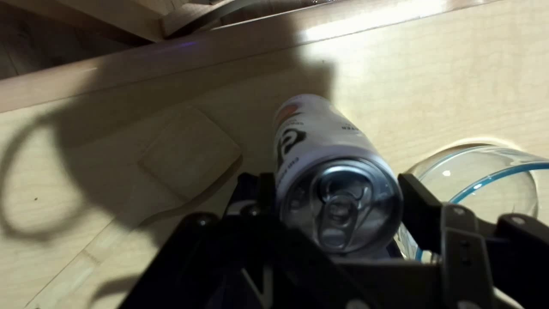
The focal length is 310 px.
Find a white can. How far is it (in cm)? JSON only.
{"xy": [317, 132], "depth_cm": 15.9}
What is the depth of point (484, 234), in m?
0.115
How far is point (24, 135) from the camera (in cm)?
27.5
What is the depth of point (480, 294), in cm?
7.3
